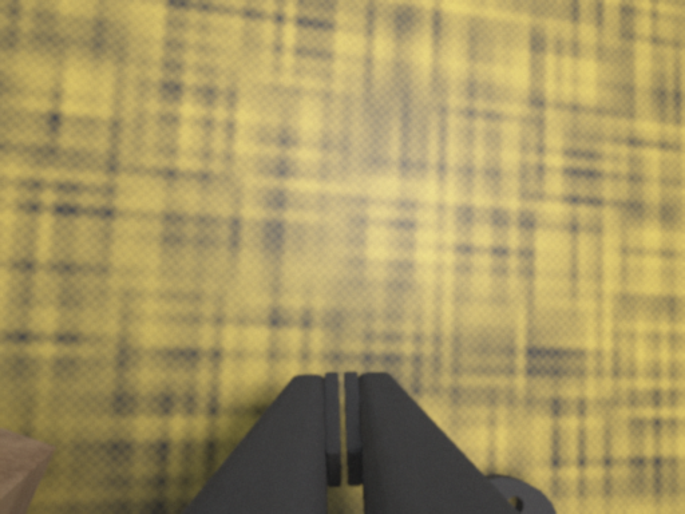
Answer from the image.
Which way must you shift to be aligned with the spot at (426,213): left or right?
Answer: Right
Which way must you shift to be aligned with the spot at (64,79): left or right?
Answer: Left
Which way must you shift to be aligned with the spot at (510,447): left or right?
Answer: Right
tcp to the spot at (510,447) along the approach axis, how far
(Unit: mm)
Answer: 5 millimetres
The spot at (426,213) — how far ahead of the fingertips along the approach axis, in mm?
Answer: 39 millimetres
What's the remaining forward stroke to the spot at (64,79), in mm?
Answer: 46 millimetres
